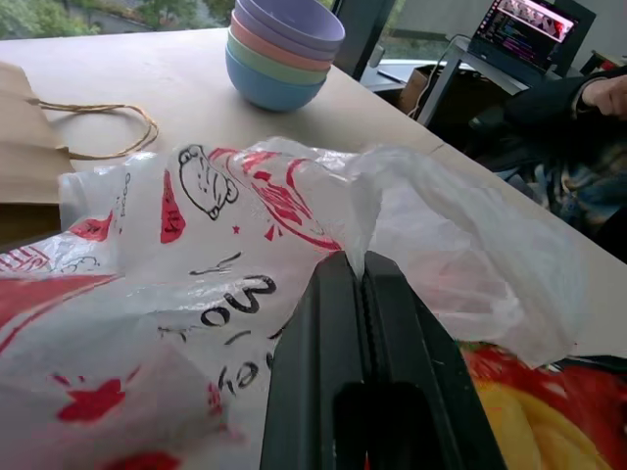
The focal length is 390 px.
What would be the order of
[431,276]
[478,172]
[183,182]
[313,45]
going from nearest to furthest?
[431,276]
[183,182]
[313,45]
[478,172]

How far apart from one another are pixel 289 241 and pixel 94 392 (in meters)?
0.075

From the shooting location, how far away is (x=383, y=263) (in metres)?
0.084

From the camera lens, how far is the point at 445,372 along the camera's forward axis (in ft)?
0.202

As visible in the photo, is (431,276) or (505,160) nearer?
(431,276)

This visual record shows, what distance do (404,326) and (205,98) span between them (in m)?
0.427

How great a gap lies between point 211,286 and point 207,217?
3.1 cm

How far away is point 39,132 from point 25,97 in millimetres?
41

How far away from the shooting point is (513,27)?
1.226 m

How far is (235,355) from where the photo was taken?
108 millimetres

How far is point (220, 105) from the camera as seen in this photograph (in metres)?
0.435

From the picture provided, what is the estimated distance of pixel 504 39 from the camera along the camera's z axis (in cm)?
124.9

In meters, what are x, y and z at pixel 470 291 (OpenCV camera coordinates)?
(0.047, 0.016, 0.114)

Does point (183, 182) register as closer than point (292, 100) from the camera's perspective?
Yes

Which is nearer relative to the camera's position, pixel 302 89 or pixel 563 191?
pixel 302 89

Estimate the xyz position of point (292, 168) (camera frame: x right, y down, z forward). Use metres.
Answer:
(-0.006, -0.023, 0.127)

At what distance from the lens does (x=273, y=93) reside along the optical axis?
1.386 ft

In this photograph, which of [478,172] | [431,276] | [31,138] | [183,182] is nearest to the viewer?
[431,276]

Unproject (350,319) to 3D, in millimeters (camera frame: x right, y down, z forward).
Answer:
(7, 14, 68)

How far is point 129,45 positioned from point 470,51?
3.631ft

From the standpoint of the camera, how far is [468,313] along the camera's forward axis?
4.49 inches

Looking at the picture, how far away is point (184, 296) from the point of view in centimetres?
11.4

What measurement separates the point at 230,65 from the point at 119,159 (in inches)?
6.96
